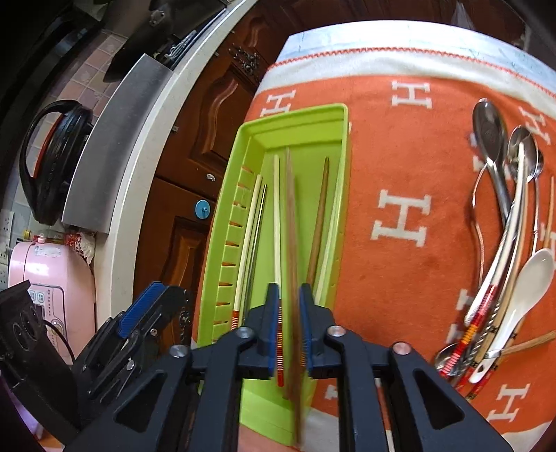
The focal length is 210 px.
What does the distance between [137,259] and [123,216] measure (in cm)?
7.5

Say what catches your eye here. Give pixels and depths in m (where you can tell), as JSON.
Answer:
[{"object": "white ceramic spoon", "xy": [518, 289]}, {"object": "lime green tray", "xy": [306, 120], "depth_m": 0.181}, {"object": "cloth", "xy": [410, 167], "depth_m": 0.161}, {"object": "blurred brown wooden chopstick", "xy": [291, 243], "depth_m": 0.201}]

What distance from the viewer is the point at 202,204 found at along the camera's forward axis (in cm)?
38.2

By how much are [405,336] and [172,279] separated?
0.359 meters

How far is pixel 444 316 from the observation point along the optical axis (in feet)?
0.419

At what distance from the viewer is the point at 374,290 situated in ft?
0.526

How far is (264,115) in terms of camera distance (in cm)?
25.8

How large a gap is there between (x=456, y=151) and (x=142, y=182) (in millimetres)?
386

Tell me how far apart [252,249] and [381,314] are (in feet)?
0.457

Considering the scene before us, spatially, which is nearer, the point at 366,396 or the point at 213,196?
the point at 366,396

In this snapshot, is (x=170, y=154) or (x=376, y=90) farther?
(x=170, y=154)

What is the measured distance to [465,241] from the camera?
5.09 inches

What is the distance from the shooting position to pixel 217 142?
1.328ft

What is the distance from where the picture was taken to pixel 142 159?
0.808ft

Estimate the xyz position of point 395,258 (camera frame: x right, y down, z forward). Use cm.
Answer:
(8.7, 1.6, 15.7)

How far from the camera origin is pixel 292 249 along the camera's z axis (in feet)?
0.652

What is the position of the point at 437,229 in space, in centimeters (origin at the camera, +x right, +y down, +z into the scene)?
(12.2, -0.7, 14.3)

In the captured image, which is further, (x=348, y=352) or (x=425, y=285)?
(x=425, y=285)
